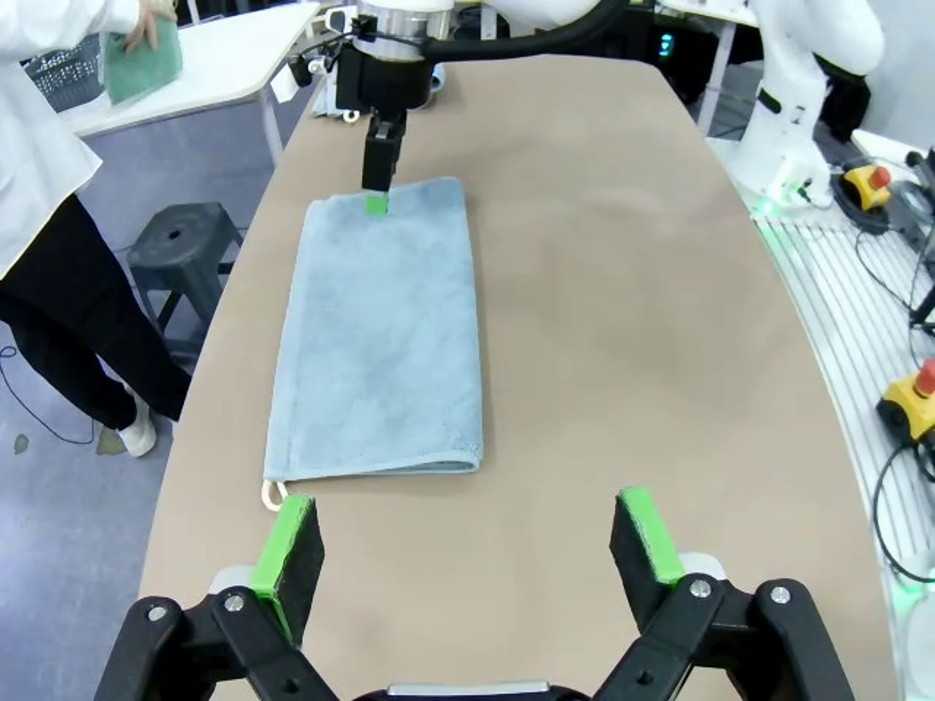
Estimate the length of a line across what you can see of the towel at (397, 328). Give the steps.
True size ≈ 17.8 cm
Opposite edges: (284, 334), (476, 324)
Size in the image = √((476 − 284)² + (334 − 324)²) = 192 px
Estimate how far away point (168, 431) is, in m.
1.410
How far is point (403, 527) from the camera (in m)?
0.367
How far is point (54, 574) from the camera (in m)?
1.122
